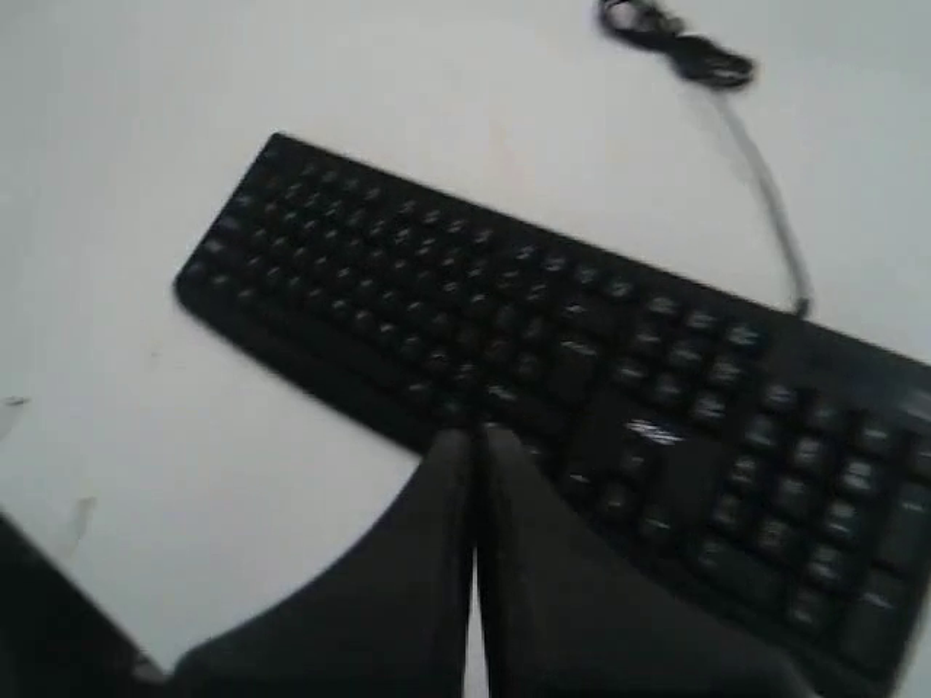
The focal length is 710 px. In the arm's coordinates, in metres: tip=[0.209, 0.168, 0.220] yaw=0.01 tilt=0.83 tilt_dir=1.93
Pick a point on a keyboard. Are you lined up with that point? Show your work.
Keyboard: pixel (738, 444)
Where the gripper would land if it went straight down: (641, 592)
Offset right in the image ~ 0.049 m
Offset up in the image ~ 0.059 m
Image right, in the arm's axes = (cos(yaw), sin(yaw)) = (cos(0.01), sin(0.01)) = (1.000, 0.010)
Image up, in the arm's axes = (-sin(yaw), cos(yaw)) = (-0.010, 1.000)
Move = offset right * image right + offset up * image up = 0.049 * (1.000, 0.010) + 0.059 * (-0.010, 1.000) = (0.048, 0.059) m
Target = tip + move = (0.209, 0.168) + (0.048, 0.059) = (0.257, 0.227) m
Distance to move = sqrt(0.048**2 + 0.059**2) = 0.076 m
Lined up (within 0.02 m)? 0.076 >= 0.02, so no
